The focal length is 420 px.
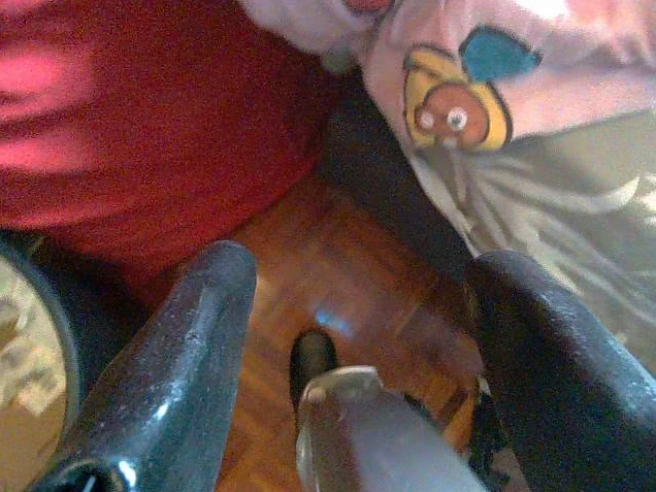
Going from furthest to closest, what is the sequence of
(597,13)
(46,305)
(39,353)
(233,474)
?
(233,474)
(39,353)
(46,305)
(597,13)

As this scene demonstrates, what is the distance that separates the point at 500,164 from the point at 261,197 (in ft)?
1.130

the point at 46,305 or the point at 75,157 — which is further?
the point at 46,305

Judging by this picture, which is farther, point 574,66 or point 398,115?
point 398,115

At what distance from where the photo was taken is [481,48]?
0.236 meters

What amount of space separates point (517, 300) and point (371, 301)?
0.588m

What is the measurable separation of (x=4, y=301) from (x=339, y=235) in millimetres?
431

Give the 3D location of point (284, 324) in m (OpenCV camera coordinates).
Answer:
(-0.069, 0.121, 0.646)

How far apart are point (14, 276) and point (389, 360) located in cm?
49.5

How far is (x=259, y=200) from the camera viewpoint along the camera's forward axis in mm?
582

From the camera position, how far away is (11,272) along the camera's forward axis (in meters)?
0.412

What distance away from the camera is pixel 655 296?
32.8 centimetres

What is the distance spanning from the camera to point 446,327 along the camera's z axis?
66.5 cm

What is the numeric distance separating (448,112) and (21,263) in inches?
15.36

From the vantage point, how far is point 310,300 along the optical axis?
0.653 m

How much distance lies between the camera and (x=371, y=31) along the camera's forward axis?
0.285 m

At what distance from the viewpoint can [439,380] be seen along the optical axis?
0.655 m

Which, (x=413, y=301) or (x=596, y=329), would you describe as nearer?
(x=596, y=329)

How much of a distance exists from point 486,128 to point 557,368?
0.756 feet

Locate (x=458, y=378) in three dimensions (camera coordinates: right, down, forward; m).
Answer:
(0.206, 0.210, 0.658)

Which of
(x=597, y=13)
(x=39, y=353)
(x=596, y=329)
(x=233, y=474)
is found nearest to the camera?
(x=596, y=329)

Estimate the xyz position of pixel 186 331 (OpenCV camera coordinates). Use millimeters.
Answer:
(-22, 13, 65)

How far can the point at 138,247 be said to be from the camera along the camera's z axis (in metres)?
0.478
